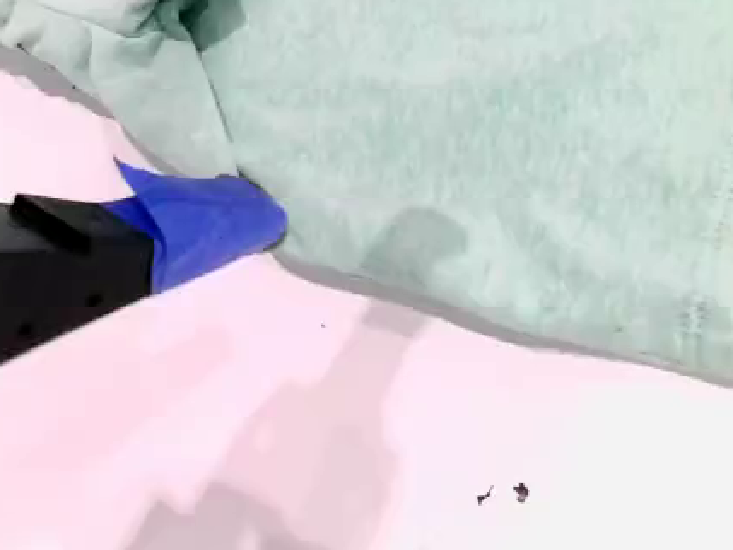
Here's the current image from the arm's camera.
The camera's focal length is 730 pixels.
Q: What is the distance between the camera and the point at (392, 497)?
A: 0.147 m
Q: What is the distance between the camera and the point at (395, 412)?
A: 0.152 m
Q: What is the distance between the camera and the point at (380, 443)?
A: 0.151 m
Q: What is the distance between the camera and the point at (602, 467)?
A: 0.135 m
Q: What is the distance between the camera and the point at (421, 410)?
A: 0.150 m
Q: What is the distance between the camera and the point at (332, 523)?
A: 0.150 m
